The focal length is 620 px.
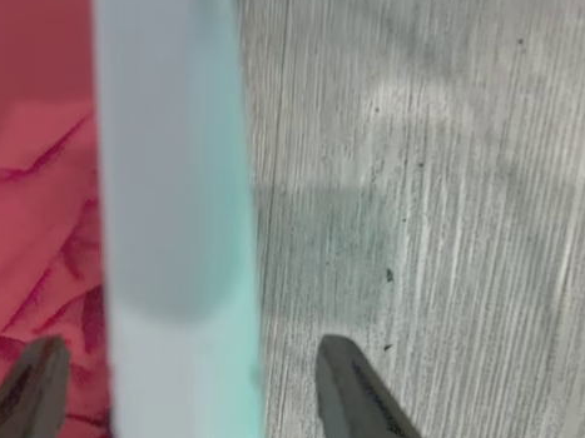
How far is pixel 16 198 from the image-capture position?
0.147 meters

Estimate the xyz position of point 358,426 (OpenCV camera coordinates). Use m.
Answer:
(0.009, 0.030, 0.090)

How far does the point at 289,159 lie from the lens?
0.688 feet

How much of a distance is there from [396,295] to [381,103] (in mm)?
64

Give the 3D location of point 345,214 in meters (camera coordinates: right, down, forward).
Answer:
(0.017, -0.001, 0.212)

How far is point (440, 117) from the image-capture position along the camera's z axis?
20.6cm

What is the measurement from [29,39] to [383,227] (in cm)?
12.6

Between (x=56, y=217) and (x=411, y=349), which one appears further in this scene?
(x=411, y=349)

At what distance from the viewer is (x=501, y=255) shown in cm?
21.2

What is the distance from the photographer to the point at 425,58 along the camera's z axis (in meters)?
0.204

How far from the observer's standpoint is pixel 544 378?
21.7cm

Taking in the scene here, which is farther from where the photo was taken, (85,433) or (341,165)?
(341,165)

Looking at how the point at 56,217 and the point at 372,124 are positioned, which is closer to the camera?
the point at 56,217

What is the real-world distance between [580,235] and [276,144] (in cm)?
9.9

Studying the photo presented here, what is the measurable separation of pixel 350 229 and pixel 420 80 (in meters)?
0.052

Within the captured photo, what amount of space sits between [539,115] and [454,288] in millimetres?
59

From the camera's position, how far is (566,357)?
0.710 ft

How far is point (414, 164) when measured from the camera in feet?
0.685

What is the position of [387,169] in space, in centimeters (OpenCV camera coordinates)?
(3.0, -1.6, 20.9)

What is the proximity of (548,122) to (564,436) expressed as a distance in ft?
0.342

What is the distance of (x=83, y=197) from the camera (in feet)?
0.506
